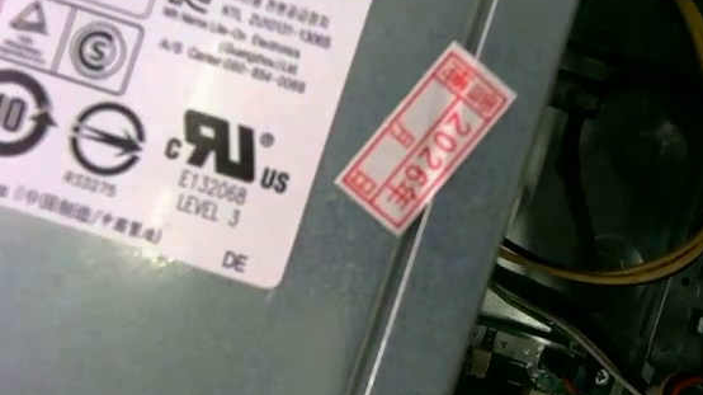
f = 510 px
[request] how long is the red-and-white sticker actually, not in the image
Give it in cm.
[reply] 1.5 cm
[request] Compute the norm of the vector from the grey power supply located at (x=192, y=370) to the red-and-white sticker located at (x=425, y=156).
(a) 2.6 cm
(b) 0.8 cm
(c) 1.4 cm
(d) 0.4 cm
[reply] a
[request] What is the distance between the camera and the grey power supply?
(a) 4.0 cm
(b) 5.8 cm
(c) 2.8 cm
[reply] a
[request] How far off is the red-and-white sticker from whoever took this picture?
(a) 2.7 cm
(b) 4.1 cm
[reply] b
